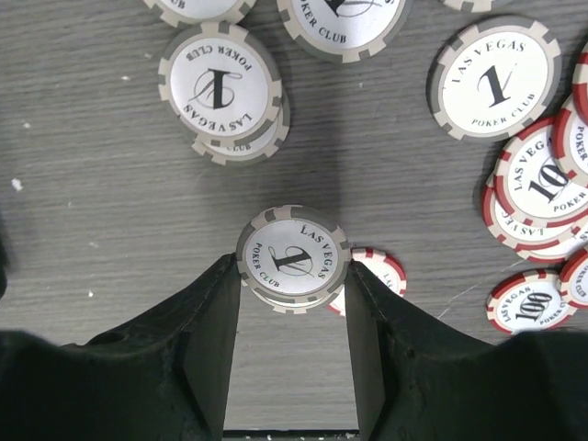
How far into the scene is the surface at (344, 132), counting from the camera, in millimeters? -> Roughly 140 millimeters from the viewpoint.
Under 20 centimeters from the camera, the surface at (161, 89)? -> yes
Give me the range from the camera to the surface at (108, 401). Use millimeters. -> Somewhere near 54 millimeters.
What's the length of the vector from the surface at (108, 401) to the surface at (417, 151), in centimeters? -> Roughly 12.3 centimeters in a straight line.
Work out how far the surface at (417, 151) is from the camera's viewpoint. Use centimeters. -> Its depth is about 14.2 centimeters.
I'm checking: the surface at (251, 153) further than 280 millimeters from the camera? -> no
